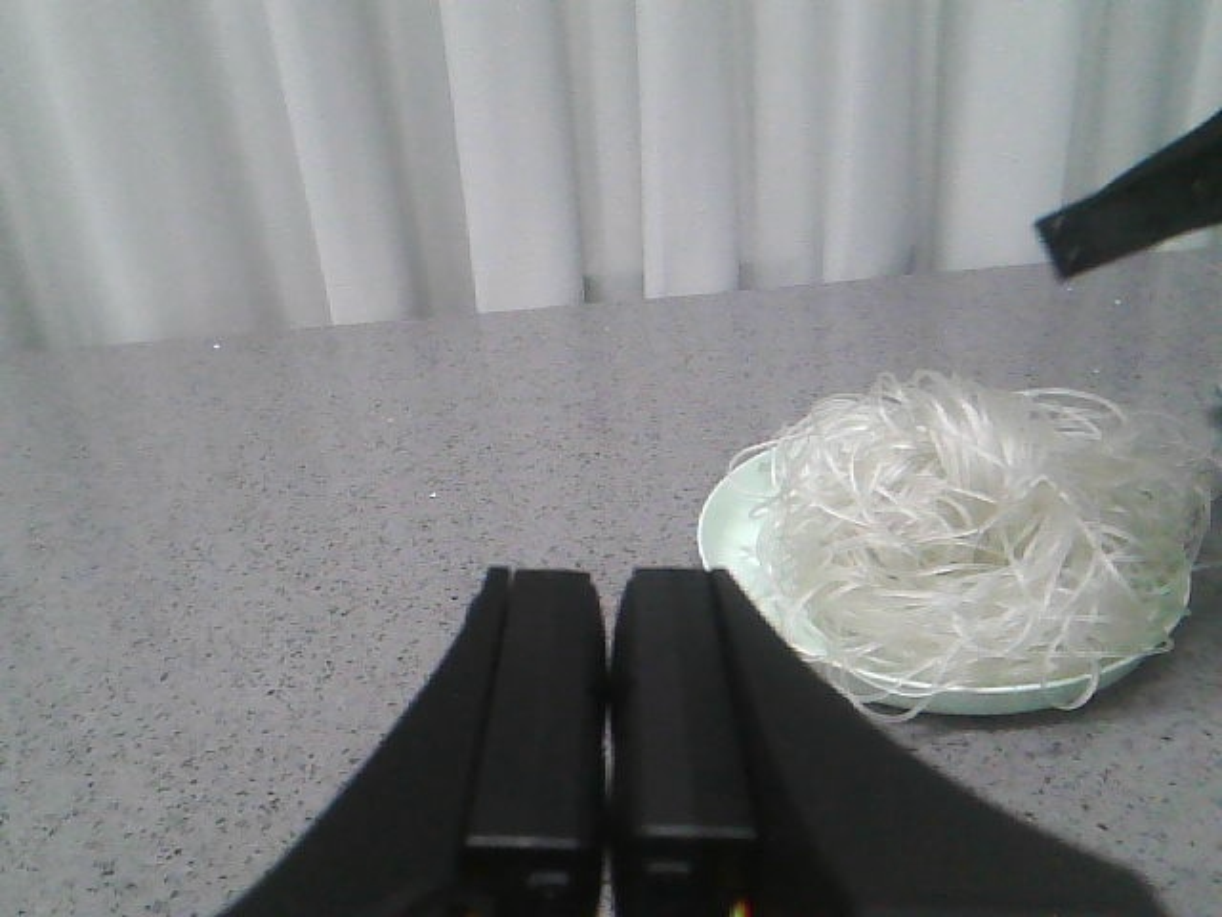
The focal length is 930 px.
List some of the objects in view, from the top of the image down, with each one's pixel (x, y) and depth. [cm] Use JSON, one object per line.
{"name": "white curtain", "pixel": [178, 167], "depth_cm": 69.8}
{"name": "light green plate", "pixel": [726, 533], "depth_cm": 41.0}
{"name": "translucent white noodle", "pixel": [925, 535], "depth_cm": 32.8}

